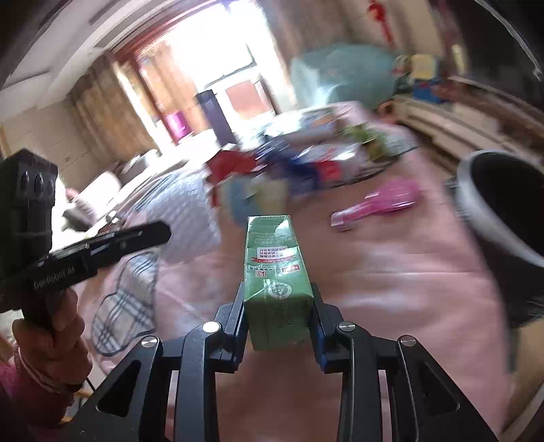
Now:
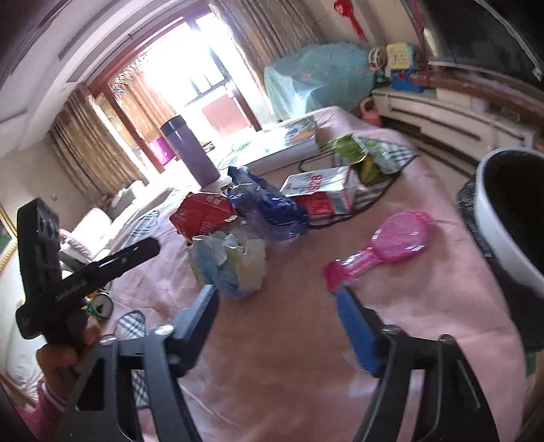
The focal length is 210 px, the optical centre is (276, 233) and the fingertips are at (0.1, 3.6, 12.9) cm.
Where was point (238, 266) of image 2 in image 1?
[261, 201]
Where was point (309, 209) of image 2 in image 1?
[322, 174]
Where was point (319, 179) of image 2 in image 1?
[334, 151]
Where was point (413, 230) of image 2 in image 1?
[403, 192]
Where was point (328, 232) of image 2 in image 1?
[335, 190]
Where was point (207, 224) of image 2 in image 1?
[236, 170]
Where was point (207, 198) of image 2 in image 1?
[237, 153]
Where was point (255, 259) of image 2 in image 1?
[276, 196]
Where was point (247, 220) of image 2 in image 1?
[270, 171]
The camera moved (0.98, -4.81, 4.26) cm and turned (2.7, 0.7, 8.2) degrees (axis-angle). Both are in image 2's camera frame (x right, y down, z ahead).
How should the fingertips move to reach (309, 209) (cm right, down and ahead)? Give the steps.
In image 1: (322, 174)
Lens distortion: too large to triangulate
Estimated depth ≈ 23.4 cm
Right of the camera = (x - centre x) · depth / focal length = (309 - 276) · 23.4 / 210 = 3.7 cm
Down from the camera = (y - centre y) · depth / focal length = (209 - 233) · 23.4 / 210 = -2.7 cm
From the fingertips = (right, down, depth) - fingertips = (3.7, -2.7, 23.4) - (0.1, 3.6, 12.9) = (3.6, -6.3, 10.5) cm
Between the fingers? no
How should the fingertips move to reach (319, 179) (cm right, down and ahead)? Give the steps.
In image 1: (334, 151)
Lens distortion: too large to triangulate
Estimated depth ≈ 22.9 cm
Right of the camera ≈ 4.9 cm
Down from the camera ≈ -6.1 cm
From the fingertips = (right, down, depth) - fingertips = (4.9, -6.1, 22.9) - (0.1, 3.6, 12.9) = (4.8, -9.7, 10.0) cm
Between the fingers? no
